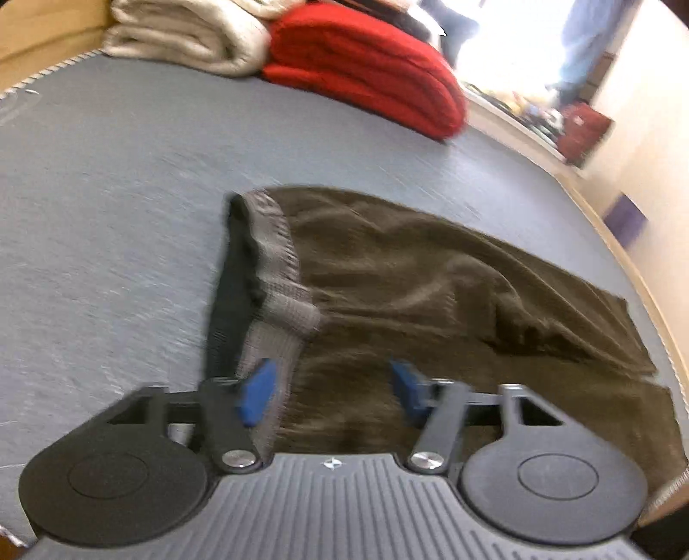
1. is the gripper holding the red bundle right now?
No, the red bundle is at the back, away from the gripper.
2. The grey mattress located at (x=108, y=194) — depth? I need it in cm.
29.5
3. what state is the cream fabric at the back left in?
It's rolled or folded up into a bundle.
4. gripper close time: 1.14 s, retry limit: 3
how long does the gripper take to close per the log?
The gripper close time is 1.14 s.
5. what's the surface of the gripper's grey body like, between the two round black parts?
It's ribbed with parallel ridges.
